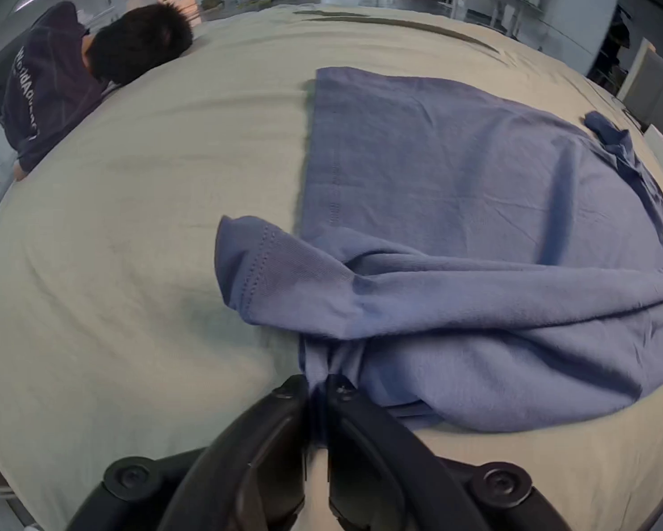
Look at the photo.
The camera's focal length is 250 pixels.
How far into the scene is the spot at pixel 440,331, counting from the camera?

4.2 inches

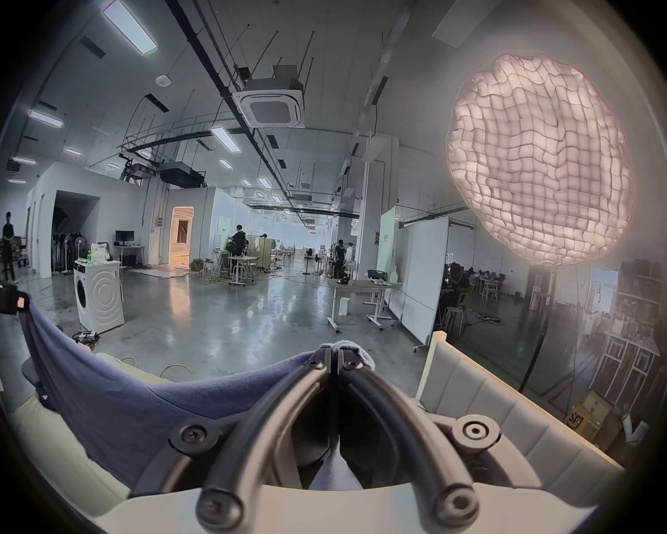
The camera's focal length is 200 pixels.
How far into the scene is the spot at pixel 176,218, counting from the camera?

232.6 inches

